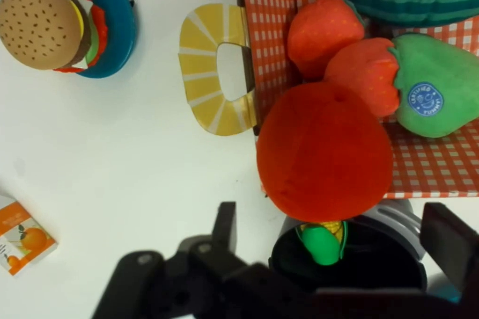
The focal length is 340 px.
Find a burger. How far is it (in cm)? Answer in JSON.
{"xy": [39, 33], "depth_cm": 26.5}
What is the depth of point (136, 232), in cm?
39.8
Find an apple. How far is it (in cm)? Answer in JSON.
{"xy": [325, 154], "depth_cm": 17.0}
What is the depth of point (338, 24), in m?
0.229
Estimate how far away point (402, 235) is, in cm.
23.4
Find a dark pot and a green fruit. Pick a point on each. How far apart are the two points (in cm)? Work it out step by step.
Dark pot: pixel (366, 262), depth ≈ 31.1 cm
Green fruit: pixel (444, 87), depth ≈ 22.9 cm
Gap across the image ≈ 14.2 cm
Depth gap = 31.1 - 22.9 = 8.2 cm
Distance = √(gap across the image² + depth gap²) = √(14.2² + 8.2²) = 16.4 cm
